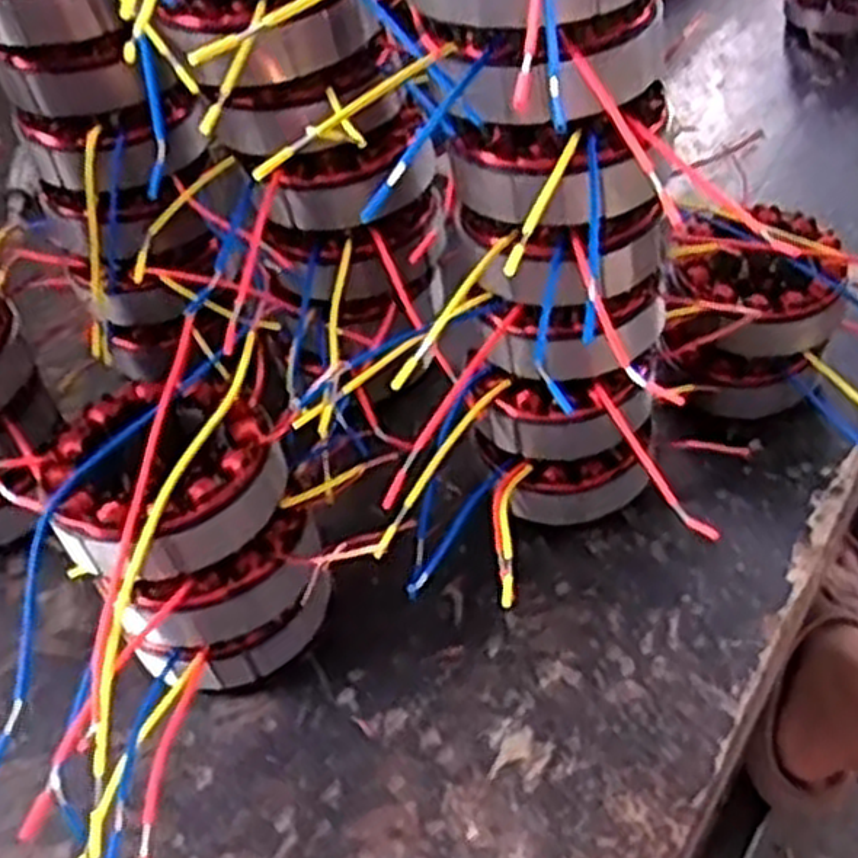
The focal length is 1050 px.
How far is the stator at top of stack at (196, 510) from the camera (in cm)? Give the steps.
Endpoints: (42, 481), (288, 481)
True size: about 9.7 cm
Size in the image = 288 - 42 = 246 px
Depth = focal length * true size / size in the image = 1050 * 9.7 / 246 = 41.4 cm
